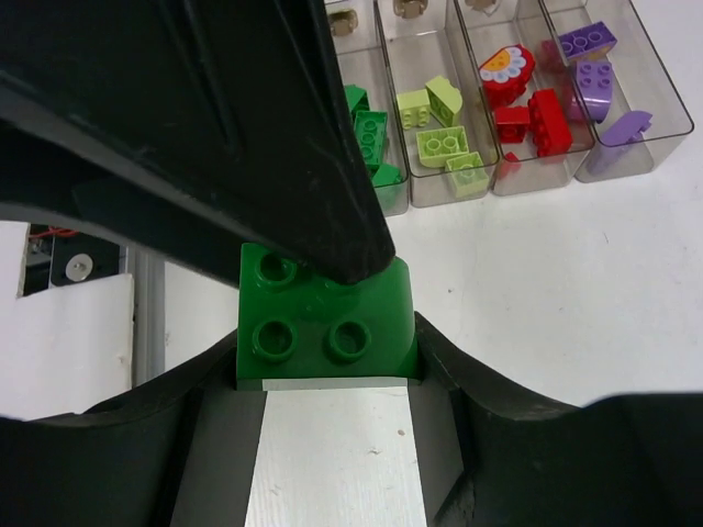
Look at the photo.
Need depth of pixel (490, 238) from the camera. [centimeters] Around 40.5 cm.
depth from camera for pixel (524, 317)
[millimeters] Approximately 376 mm.
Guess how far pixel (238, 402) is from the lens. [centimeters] 10.5 cm or so.
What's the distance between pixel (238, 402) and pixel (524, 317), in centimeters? Around 32.3 cm, point to point.
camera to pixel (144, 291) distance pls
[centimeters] Depth: 43.6 cm.
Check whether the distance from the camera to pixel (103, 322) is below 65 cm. Yep.
